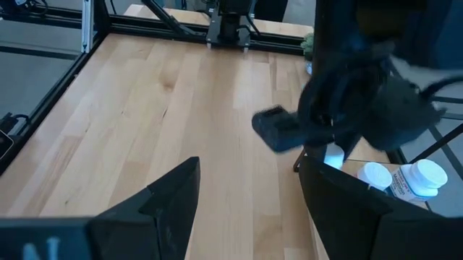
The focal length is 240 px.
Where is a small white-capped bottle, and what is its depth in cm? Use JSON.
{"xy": [420, 177], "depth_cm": 31.7}
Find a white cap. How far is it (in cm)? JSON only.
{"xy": [373, 173], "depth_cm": 31.2}
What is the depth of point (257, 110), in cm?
54.0
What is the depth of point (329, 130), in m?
0.22
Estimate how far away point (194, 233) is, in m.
0.36
